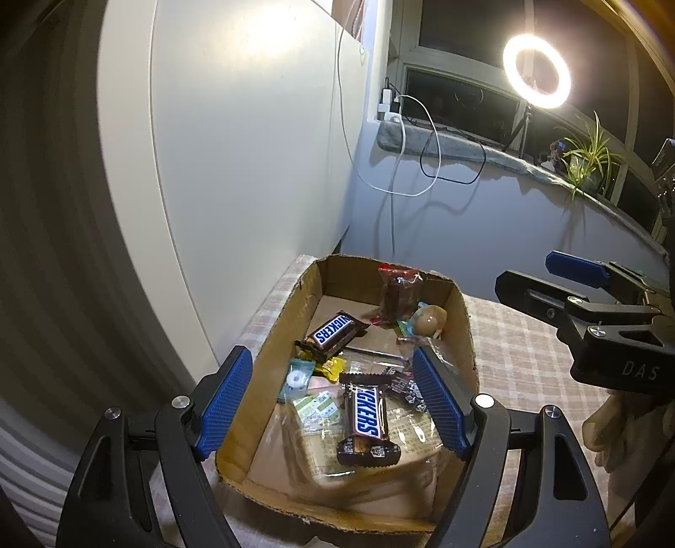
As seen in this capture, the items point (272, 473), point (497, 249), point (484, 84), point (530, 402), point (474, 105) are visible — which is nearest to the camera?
point (272, 473)

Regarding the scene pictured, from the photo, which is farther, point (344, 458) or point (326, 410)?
point (326, 410)

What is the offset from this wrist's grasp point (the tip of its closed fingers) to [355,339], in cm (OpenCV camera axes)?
(2.5, 2.9, 14.3)

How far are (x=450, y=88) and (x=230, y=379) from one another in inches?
60.15

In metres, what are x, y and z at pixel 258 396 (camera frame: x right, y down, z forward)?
(-0.056, 0.089, 0.178)

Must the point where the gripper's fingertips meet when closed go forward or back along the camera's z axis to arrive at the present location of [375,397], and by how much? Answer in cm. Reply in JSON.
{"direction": "forward", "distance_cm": 3.7}

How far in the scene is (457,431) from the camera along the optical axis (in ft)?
0.209

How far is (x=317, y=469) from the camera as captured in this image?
0.433 ft

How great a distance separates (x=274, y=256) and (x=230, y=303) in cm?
10.4

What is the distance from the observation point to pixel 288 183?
316mm

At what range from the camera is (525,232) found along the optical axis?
61.3 centimetres

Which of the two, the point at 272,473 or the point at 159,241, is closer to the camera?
the point at 159,241

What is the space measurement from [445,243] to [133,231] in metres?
0.771

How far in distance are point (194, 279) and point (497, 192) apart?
0.737m

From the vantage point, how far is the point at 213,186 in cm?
18.3

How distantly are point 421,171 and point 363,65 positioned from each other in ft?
1.072

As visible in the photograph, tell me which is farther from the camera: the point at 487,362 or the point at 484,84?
the point at 484,84

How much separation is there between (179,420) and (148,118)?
148 mm

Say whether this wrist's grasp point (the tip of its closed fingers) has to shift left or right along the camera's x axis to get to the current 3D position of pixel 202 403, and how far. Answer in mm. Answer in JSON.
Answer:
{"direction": "left", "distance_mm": 43}

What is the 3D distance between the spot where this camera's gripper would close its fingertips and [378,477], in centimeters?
10.9

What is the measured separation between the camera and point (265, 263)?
313 millimetres

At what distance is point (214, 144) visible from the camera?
16.5 cm

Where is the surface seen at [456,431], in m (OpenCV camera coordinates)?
(0.039, 0.047, 0.064)

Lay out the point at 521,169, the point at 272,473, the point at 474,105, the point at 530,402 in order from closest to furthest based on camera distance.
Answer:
the point at 272,473 < the point at 530,402 < the point at 521,169 < the point at 474,105

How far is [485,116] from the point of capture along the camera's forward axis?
100.3 centimetres

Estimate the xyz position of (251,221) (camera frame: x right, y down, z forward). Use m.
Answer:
(-0.085, -0.061, 0.257)

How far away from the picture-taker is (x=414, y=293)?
27.5 centimetres
